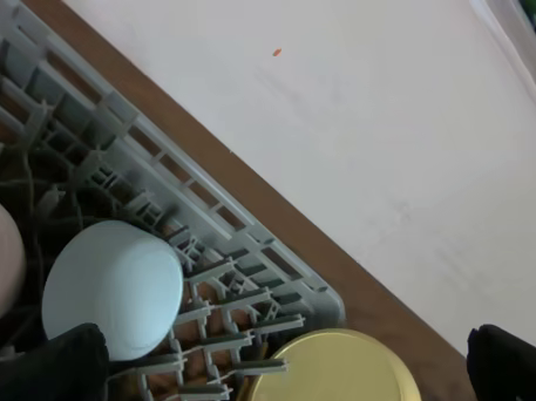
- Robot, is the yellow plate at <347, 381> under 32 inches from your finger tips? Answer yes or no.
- yes
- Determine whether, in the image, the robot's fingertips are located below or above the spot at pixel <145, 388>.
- above
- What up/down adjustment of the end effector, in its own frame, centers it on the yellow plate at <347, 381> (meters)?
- 0.249 meters down
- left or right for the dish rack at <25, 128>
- left
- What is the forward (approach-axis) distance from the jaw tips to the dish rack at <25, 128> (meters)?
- roughly 0.276 meters
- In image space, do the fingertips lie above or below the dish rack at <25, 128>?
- below
